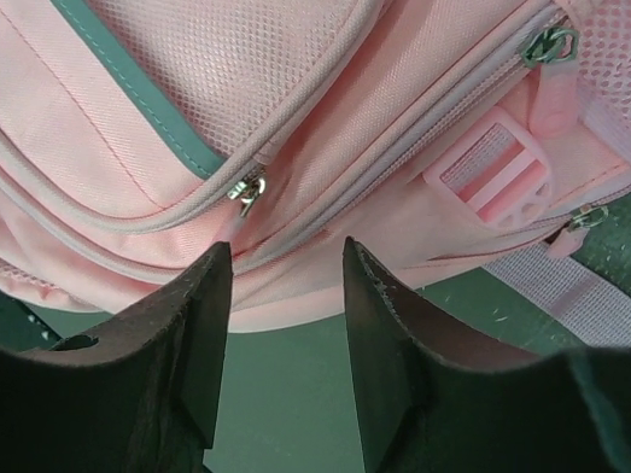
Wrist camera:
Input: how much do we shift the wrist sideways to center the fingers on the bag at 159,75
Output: About 43 millimeters to the left.
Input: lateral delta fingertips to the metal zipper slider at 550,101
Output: Approximately 94 millimeters to the right.
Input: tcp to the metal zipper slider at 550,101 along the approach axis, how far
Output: That'd be 51 millimeters.
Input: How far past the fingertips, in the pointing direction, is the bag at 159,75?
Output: 50 millimeters in the pointing direction.
